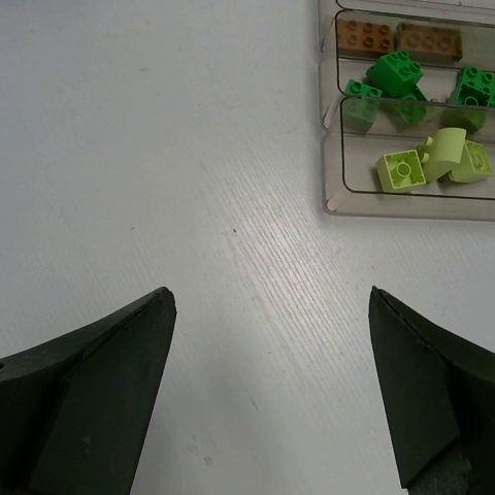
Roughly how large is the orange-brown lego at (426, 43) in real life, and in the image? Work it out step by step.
True size ~ 6.2 cm
Edges: (397, 40), (461, 48)
Size in pixels = sqrt((461 - 397)**2 + (48 - 40)**2) = 64 px
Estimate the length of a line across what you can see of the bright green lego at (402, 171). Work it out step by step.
True size ~ 3.7 cm
Edges: (380, 177), (421, 167)
Size in pixels = sqrt((421 - 380)**2 + (177 - 167)**2) = 42 px
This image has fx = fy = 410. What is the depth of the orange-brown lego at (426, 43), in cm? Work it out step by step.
Depth = focal length * true size / size in pixels = 410 * 6.2 / 64 = 39.7 cm
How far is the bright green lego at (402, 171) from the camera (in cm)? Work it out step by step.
Depth = focal length * true size / size in pixels = 410 * 3.7 / 42 = 36.1 cm
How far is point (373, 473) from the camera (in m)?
0.32
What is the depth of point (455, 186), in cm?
37.7
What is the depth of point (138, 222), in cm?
33.0
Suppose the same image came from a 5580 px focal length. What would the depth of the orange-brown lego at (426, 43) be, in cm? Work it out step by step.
Depth = focal length * true size / size in pixels = 5580 * 6.2 / 64 = 540.6 cm
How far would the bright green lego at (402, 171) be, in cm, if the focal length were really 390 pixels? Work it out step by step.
Depth = focal length * true size / size in pixels = 390 * 3.7 / 42 = 34.4 cm
